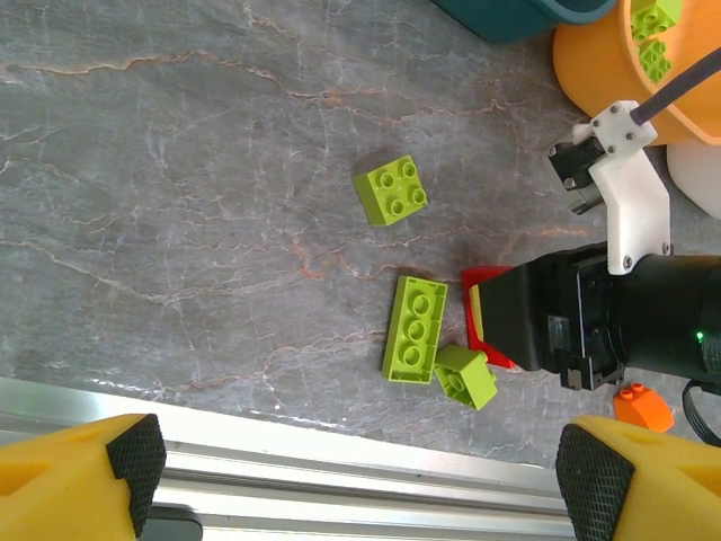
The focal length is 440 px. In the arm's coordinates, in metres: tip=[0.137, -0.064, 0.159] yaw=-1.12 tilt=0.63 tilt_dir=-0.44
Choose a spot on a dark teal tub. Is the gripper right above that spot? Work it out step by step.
Dark teal tub: at (501, 21)
Where the gripper would land: (217, 322)
Gap right in the image ≈ 0.168 m
Gap up in the image ≈ 0.172 m
Image right, in the arm's axes = (cos(yaw), sin(yaw)) = (cos(-1.12), sin(-1.12)) = (0.436, -0.900)
Image up, in the arm's axes = (-sin(yaw), cos(yaw)) = (0.900, 0.436)
Move = gap right * image right + gap up * image up = 0.168 * (0.436, -0.900) + 0.172 * (0.900, 0.436) = (0.228, -0.076) m
Goal = tip + move = (0.137, -0.064) + (0.228, -0.076) = (0.365, -0.140) m
Length of the move = sqrt(0.228^2 + (-0.076)^2) = 0.240 m
Lined up (within 0.02 m)? 0.240 >= 0.02, so no
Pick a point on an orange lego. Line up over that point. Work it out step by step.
Orange lego: at (639, 406)
Where the gripper would land: (217, 322)
Gap right in the image ≈ 0.341 m
Gap up in the image ≈ -0.104 m
Image right, in the arm's axes = (cos(yaw), sin(yaw)) = (cos(-1.12), sin(-1.12)) = (0.436, -0.900)
Image up, in the arm's axes = (-sin(yaw), cos(yaw)) = (0.900, 0.436)
Move = gap right * image right + gap up * image up = 0.341 * (0.436, -0.900) + (-0.104) * (0.900, 0.436) = (0.055, -0.352) m
Goal = tip + move = (0.137, -0.064) + (0.055, -0.352) = (0.192, -0.416) m
Length of the move = sqrt(0.055^2 + (-0.352)^2) = 0.356 m
Lined up to begin with (within 0.02 m)? 0.356 >= 0.02, so no
